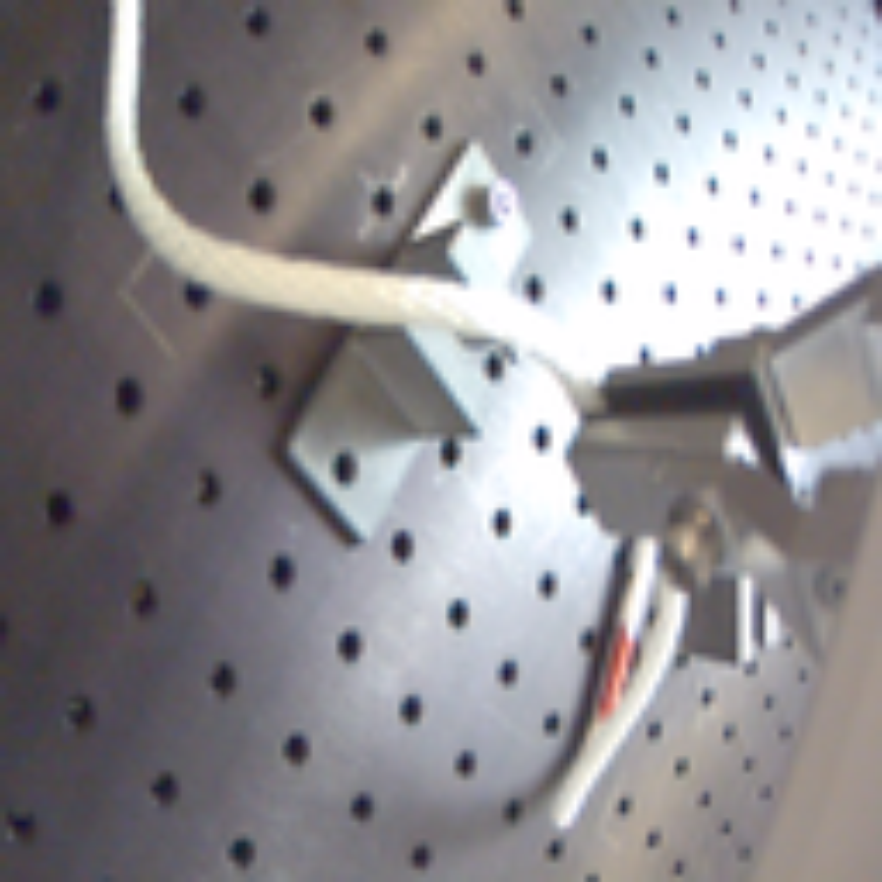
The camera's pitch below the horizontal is 55 degrees.
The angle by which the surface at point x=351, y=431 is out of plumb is 89 degrees.
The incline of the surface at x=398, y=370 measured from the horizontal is 89 degrees.
